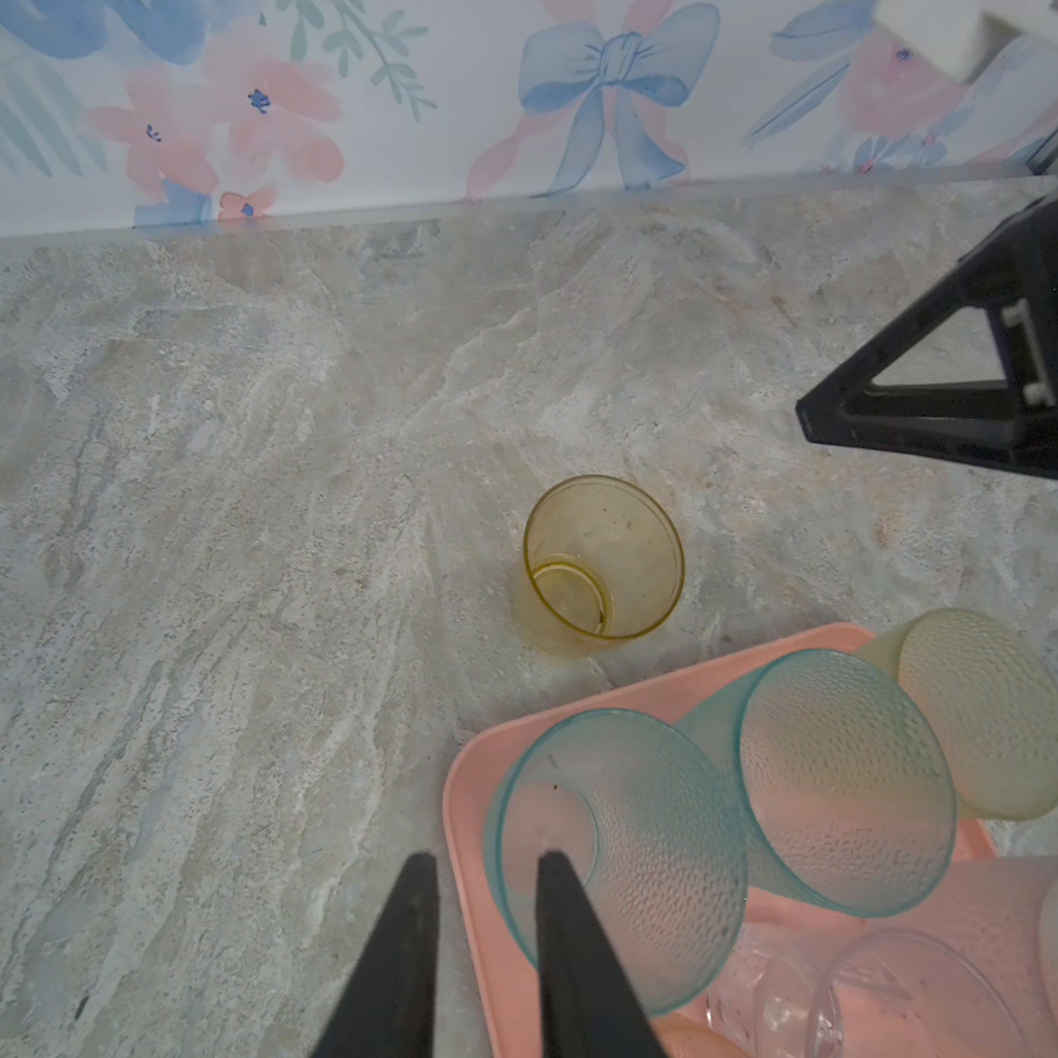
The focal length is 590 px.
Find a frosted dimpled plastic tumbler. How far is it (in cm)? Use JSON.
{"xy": [615, 795], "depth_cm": 18.8}
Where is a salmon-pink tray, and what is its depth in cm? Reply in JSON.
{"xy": [674, 692], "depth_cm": 32.0}
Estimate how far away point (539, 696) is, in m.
0.315
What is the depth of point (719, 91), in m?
0.453
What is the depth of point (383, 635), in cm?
31.5
